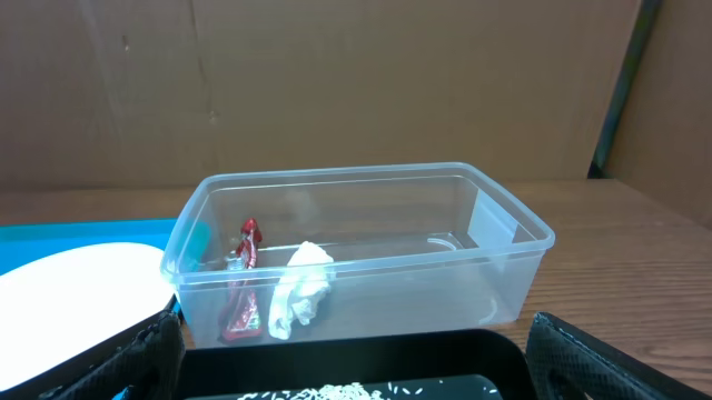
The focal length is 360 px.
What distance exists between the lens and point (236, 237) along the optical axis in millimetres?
433

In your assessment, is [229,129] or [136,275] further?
[229,129]

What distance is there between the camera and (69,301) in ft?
1.173

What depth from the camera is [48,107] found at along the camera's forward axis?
0.547 m

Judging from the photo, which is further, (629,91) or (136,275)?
(629,91)

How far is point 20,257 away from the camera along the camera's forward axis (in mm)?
428

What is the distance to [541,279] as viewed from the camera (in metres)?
0.409

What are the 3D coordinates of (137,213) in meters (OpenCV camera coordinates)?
(-0.320, 0.023, 0.532)

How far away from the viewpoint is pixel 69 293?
0.366m

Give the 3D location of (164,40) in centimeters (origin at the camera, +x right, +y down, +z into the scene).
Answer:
(-27.4, -23.0, 52.0)

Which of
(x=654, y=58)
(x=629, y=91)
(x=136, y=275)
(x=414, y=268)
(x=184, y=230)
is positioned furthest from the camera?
(x=629, y=91)

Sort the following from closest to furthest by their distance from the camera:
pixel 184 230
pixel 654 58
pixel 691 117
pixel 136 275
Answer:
pixel 184 230
pixel 136 275
pixel 691 117
pixel 654 58

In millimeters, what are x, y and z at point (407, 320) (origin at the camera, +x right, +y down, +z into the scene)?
(49, 108, 319)

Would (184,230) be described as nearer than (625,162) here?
Yes

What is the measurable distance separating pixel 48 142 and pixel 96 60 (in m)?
0.166

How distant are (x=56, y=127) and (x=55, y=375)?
0.666m

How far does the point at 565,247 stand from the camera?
46.8 centimetres

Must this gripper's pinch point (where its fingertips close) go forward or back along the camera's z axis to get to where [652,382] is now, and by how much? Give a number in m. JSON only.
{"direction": "back", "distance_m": 0.036}

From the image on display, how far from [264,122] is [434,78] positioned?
285 mm

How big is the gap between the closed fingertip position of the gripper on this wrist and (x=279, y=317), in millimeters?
215

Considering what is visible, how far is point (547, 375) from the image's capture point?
85 mm

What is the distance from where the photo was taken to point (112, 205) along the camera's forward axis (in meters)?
0.557

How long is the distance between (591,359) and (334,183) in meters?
0.373

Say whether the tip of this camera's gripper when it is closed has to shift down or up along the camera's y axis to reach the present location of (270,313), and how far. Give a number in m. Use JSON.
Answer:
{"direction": "down", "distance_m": 0.058}

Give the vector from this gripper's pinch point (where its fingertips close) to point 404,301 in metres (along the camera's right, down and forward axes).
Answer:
(0.044, 0.053, 0.210)

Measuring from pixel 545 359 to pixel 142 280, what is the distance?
0.403 metres

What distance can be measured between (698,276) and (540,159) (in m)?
0.299
